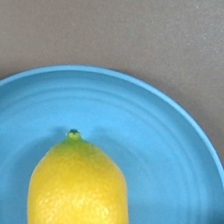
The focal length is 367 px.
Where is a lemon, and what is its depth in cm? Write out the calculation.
Pixel: (77, 216)
Opposite edges: (27, 212), (126, 205)
Size in pixels = sqrt((126 - 27)^2 + (212 - 205)^2) = 99 px
Real size ≈ 5.5 cm
Depth = focal length * real size / size in pixels = 367 * 5.5 / 99 = 20.4 cm
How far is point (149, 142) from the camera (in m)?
0.234
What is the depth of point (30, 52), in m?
0.234
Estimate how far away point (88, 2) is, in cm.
22.4
